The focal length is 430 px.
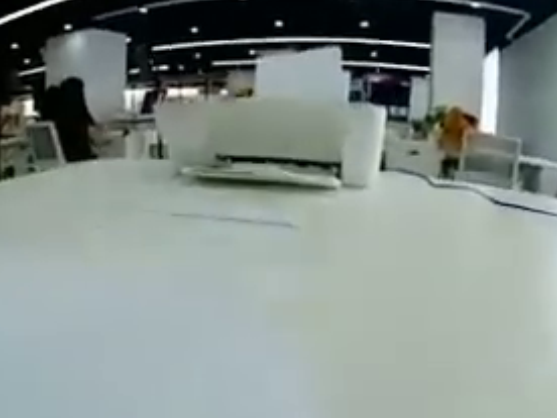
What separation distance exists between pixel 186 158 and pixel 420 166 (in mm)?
2625

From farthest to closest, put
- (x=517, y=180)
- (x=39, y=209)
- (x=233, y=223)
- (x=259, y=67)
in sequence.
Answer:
(x=517, y=180)
(x=259, y=67)
(x=39, y=209)
(x=233, y=223)

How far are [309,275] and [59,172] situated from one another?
2.899 ft

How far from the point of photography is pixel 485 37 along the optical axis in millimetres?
5503

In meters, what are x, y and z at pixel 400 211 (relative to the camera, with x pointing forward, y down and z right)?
(0.576, 0.000, 0.170)

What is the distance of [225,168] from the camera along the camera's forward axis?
0.77m

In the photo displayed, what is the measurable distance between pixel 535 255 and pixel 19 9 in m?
5.97

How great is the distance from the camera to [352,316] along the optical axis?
0.25 m

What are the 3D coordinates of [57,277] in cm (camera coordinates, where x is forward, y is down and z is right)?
(28.9, 4.8, -16.8)

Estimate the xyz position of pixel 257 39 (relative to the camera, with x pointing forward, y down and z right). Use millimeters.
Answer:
(5601, -2381, -279)

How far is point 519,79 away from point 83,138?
17.956 ft

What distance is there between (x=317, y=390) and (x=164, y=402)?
0.217ft

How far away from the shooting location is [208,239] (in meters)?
0.40

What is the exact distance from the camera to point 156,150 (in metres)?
3.92

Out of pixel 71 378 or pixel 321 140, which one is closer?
pixel 71 378

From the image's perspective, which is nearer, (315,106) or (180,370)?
(180,370)

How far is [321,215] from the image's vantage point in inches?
20.74

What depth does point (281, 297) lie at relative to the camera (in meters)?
0.27

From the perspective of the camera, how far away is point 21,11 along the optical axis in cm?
435.6

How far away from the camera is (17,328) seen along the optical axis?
20.9 centimetres

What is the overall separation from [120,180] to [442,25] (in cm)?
559.5

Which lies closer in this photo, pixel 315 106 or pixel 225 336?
pixel 225 336

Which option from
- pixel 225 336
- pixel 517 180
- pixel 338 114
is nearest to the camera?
pixel 225 336
